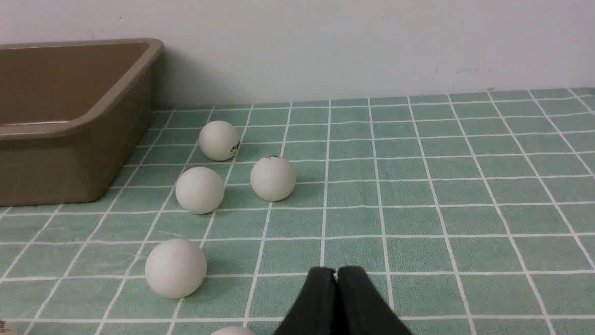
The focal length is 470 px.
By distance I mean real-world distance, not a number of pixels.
Q: How far are pixel 211,318 and pixel 251,4 from each other? Tell me briefly.
A: They're about 35.7 centimeters apart.
Q: Estimate the camera's range to pixel 251,4. Tell me briefly.
A: I'd say 53.5 centimeters.
Q: Based on this photo, what's the distance between pixel 442,6 and pixel 429,310? Tell me briefly.
A: Looks like 35.8 centimeters.
Q: What is the distance between the camera and pixel 500,201? Tell me briefly.
A: Pixel 500,201 sits about 39.3 centimeters away.
